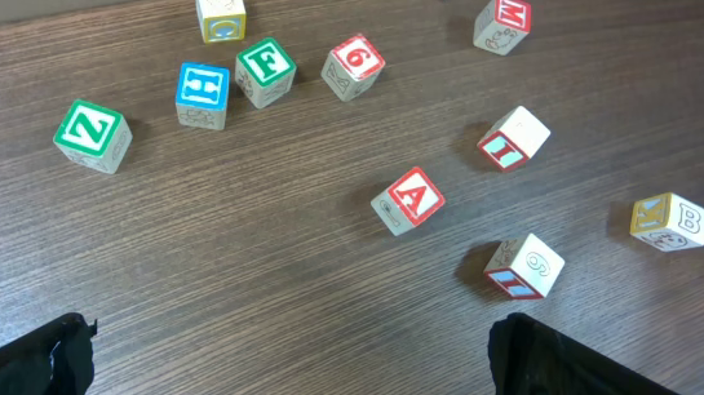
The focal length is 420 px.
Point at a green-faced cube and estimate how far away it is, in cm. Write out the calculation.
Position in the image: (265, 67)
Edge pixels: (249, 48), (281, 96)
Size in pixels = √((281 − 249)² + (96 − 48)²) = 58 px
Actual size ≈ 3.8 cm
Distance from the camera = focal length × actual size ÷ size in pixels = 420 × 3.8 ÷ 58 = 27.5 cm
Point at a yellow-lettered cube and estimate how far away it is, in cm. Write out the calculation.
Position in the image: (218, 3)
Edge pixels: (198, 12), (244, 8)
Size in pixels = √((244 − 198)² + (12 − 8)²) = 46 px
Actual size ≈ 3.2 cm
Distance from the camera = focal length × actual size ÷ size in pixels = 420 × 3.2 ÷ 46 = 29.2 cm
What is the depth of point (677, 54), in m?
0.388
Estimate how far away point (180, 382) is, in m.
0.238
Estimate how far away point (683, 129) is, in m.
0.360
